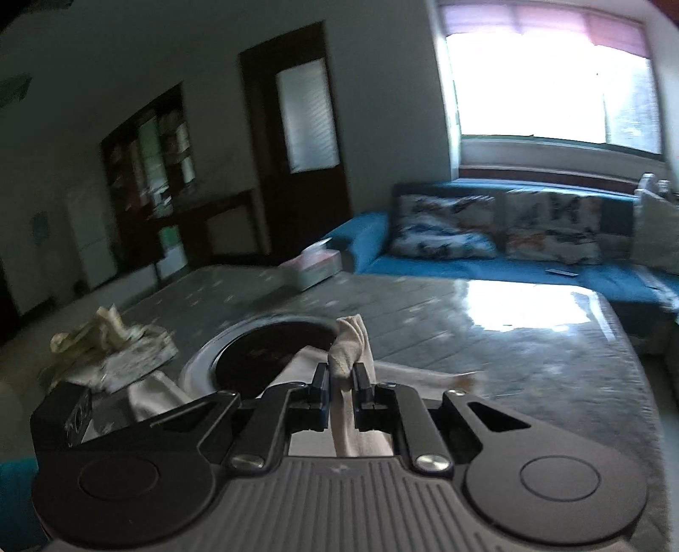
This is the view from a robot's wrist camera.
**From where this photo was taken, how far away is point (153,101) in meters?**
2.63

**For my depth test, please say which of point (189,257) and point (397,184) is the farther object.**
point (189,257)

**Would you say point (353,119) sits under 0.9 metres away from the camera? Write 1 for yes and 0 for no.**
0

**Point (421,295): more than 1 metre from the lens or not? Write 1 for yes and 0 for no.**
0

**Depth-wise, point (87,151) or point (513,118): which comes first?**
point (513,118)

**Can you measure point (353,119) to point (421,295) in meters?**
1.86

